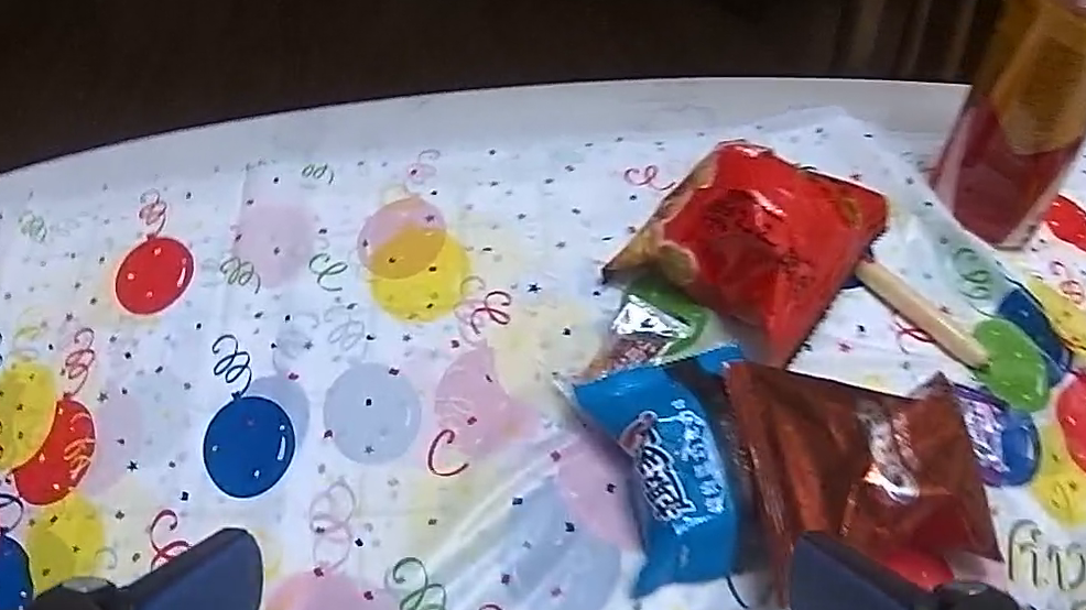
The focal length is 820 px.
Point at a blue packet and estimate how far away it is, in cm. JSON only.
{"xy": [666, 418], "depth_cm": 27.9}
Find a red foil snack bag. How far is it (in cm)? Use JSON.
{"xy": [752, 235], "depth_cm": 30.5}
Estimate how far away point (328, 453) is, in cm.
30.3
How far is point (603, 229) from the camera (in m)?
0.371
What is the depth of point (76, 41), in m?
1.759
